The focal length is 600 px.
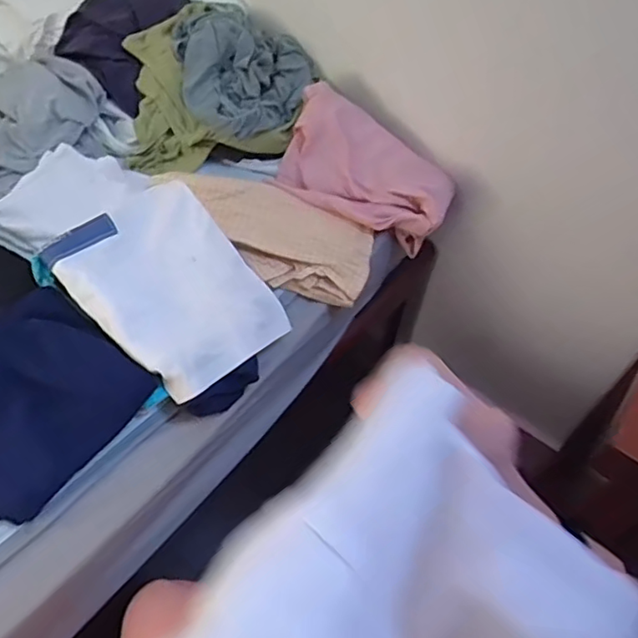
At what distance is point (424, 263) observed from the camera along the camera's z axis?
1.075 metres

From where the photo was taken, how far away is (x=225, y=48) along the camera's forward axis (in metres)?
0.914

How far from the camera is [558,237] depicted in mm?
947

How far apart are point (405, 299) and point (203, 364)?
572 mm

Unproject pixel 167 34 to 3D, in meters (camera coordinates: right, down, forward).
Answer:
(-0.239, -0.449, 0.942)

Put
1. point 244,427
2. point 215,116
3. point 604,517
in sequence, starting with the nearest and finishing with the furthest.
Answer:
point 604,517 < point 244,427 < point 215,116

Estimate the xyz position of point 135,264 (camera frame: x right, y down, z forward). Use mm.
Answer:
(-205, -61, 667)

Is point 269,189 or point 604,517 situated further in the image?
point 269,189

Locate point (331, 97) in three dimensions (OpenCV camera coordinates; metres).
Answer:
(0.019, -0.328, 0.882)

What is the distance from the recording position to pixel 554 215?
91.2 cm

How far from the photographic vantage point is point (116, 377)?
61.0 centimetres

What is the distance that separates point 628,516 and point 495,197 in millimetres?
585

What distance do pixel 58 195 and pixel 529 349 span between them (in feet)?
2.996

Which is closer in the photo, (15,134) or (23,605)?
(23,605)

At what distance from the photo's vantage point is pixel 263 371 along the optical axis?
0.678 metres

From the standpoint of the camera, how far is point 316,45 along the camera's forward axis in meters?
1.210

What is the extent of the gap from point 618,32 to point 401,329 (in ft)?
2.437

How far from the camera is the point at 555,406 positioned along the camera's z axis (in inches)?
50.44

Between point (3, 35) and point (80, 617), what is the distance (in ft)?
2.979

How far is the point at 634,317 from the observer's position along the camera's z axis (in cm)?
99.1

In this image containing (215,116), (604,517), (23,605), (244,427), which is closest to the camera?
(604,517)

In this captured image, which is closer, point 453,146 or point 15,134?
point 15,134
